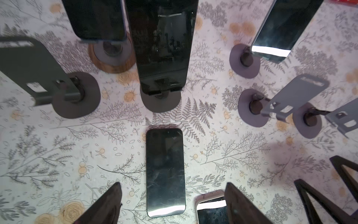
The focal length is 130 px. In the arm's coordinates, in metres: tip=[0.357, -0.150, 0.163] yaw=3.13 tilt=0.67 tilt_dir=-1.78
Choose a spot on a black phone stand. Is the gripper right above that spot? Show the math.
Black phone stand: at (161, 103)
Where the gripper would land: (160, 162)
Error right in the picture ≈ 0.000 m
Error up in the picture ≈ 0.106 m
Picture right, in the arm's axes = (cos(yaw), sin(yaw)) = (cos(3.13), sin(3.13)) = (-1.000, 0.012)
Picture up, in the arm's axes = (-sin(yaw), cos(yaw)) = (-0.012, -1.000)
Move = error right * picture right + error up * picture up = 0.000 * (-1.000, 0.012) + 0.106 * (-0.012, -1.000) = (-0.001, -0.106) m
Goal = tip + move = (0.357, -0.150) + (-0.001, -0.106) = (0.356, -0.256) m
Length of the move = sqrt((-0.001)^2 + (-0.106)^2) = 0.106 m
Lined up (within 0.02 m)? 0.106 >= 0.02, so no
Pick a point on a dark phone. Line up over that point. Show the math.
Dark phone: at (165, 174)
Where the gripper would land: (160, 162)
Error right in the picture ≈ 0.009 m
Error up in the picture ≈ -0.021 m
Picture right, in the arm's axes = (cos(yaw), sin(yaw)) = (cos(3.13), sin(3.13)) = (-1.000, 0.012)
Picture up, in the arm's axes = (-sin(yaw), cos(yaw)) = (-0.012, -1.000)
Move = error right * picture right + error up * picture up = 0.009 * (-1.000, 0.012) + (-0.021) * (-0.012, -1.000) = (-0.009, 0.021) m
Goal = tip + move = (0.357, -0.150) + (-0.009, 0.021) = (0.348, -0.129) m
Length of the move = sqrt((-0.009)^2 + 0.021^2) = 0.023 m
Lined up before the move (within 0.02 m)? 0.023 >= 0.02, so no
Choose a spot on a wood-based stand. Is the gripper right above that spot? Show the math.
Wood-based stand: at (113, 61)
Where the gripper would land: (160, 162)
Error right in the picture ≈ -0.094 m
Error up in the picture ≈ 0.179 m
Picture right, in the arm's axes = (cos(yaw), sin(yaw)) = (cos(3.13), sin(3.13)) = (-1.000, 0.012)
Picture up, in the arm's axes = (-sin(yaw), cos(yaw)) = (-0.012, -1.000)
Move = error right * picture right + error up * picture up = -0.094 * (-1.000, 0.012) + 0.179 * (-0.012, -1.000) = (0.092, -0.180) m
Goal = tip + move = (0.357, -0.150) + (0.092, -0.180) = (0.449, -0.330) m
Length of the move = sqrt(0.092^2 + (-0.180)^2) = 0.202 m
Lined up (within 0.02 m)? 0.202 >= 0.02, so no
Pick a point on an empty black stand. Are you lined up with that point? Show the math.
Empty black stand: at (39, 67)
Where the gripper would land: (160, 162)
Error right in the picture ≈ -0.149 m
Error up in the picture ≈ 0.114 m
Picture right, in the arm's axes = (cos(yaw), sin(yaw)) = (cos(3.13), sin(3.13)) = (-1.000, 0.012)
Picture up, in the arm's axes = (-sin(yaw), cos(yaw)) = (-0.012, -1.000)
Move = error right * picture right + error up * picture up = -0.149 * (-1.000, 0.012) + 0.114 * (-0.012, -1.000) = (0.148, -0.116) m
Goal = tip + move = (0.357, -0.150) + (0.148, -0.116) = (0.505, -0.266) m
Length of the move = sqrt(0.148^2 + (-0.116)^2) = 0.188 m
Lined up (within 0.02 m)? 0.188 >= 0.02, so no
